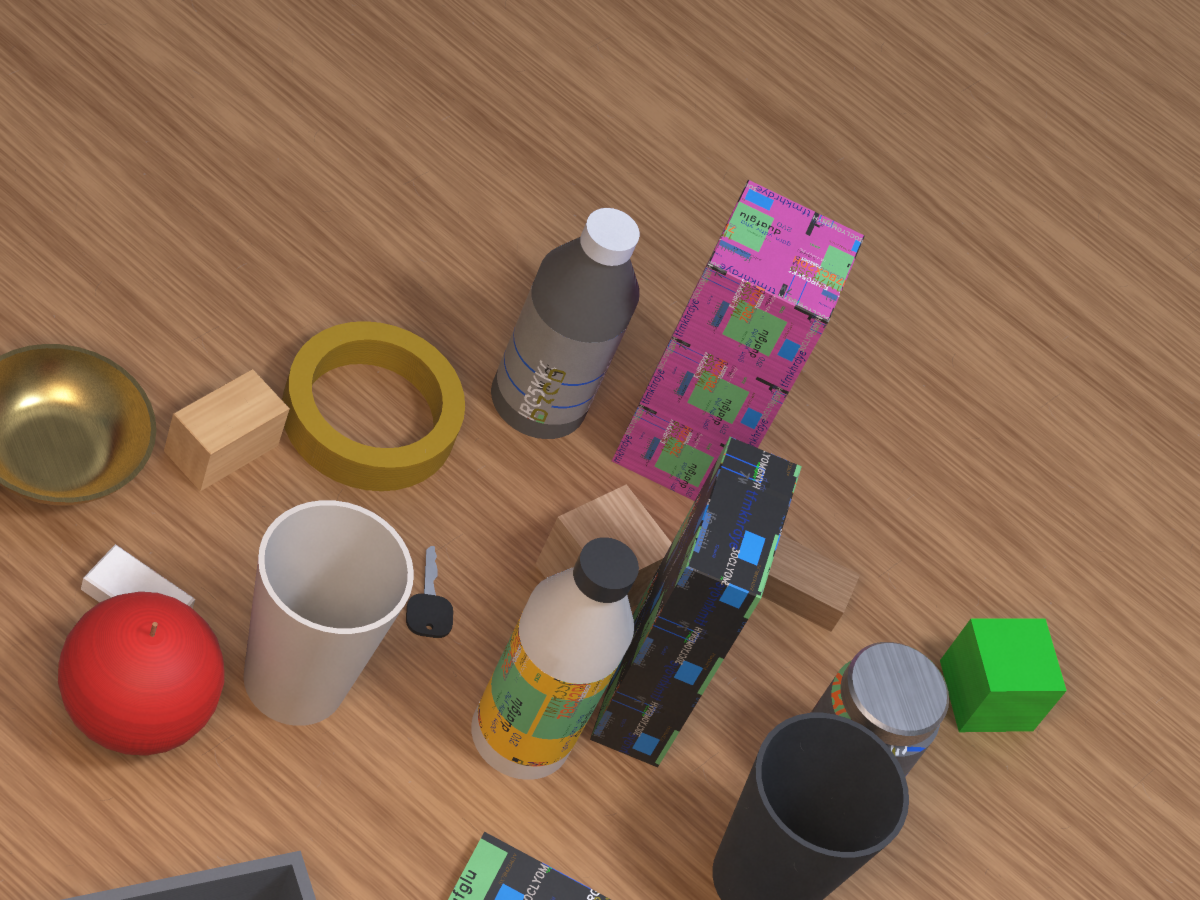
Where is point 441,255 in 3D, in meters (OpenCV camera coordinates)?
(-0.096, -0.118, 1.614)

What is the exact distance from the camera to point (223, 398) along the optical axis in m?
1.462

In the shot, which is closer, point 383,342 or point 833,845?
point 833,845

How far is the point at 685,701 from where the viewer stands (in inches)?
54.82

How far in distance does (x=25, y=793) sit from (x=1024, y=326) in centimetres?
72.4

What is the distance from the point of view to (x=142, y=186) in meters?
1.581

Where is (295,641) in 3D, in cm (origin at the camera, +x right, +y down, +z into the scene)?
(-15.1, 9.5, 132.0)

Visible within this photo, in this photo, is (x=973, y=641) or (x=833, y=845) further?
(x=973, y=641)

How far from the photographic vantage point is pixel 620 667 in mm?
1439

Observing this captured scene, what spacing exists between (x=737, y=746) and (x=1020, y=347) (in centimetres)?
38.1

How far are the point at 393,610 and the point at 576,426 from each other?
27.2 centimetres

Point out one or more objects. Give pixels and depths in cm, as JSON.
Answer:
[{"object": "box", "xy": [697, 601], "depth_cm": 132.5}, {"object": "bowl", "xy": [70, 425], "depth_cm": 146.5}]

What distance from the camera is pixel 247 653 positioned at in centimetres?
138.4

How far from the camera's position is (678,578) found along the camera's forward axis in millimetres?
1322

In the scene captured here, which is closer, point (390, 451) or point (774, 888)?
point (774, 888)

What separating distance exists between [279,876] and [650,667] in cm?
22.1

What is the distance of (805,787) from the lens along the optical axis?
4.609 ft

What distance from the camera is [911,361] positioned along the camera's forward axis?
1670 millimetres
